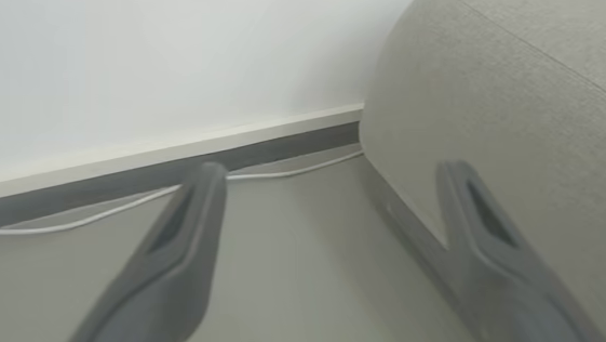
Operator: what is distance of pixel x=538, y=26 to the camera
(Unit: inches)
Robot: Approx. 17.3 inches.
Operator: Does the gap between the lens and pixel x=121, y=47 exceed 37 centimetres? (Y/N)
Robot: Y.
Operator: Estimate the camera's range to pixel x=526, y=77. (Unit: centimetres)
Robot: Approx. 42.6 centimetres.
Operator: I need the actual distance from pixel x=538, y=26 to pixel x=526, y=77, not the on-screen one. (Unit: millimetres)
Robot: Approx. 54 millimetres.
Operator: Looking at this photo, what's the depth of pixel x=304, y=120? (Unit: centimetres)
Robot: Approx. 78.9 centimetres.
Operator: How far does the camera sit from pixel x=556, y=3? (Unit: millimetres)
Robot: Approx. 454 millimetres.
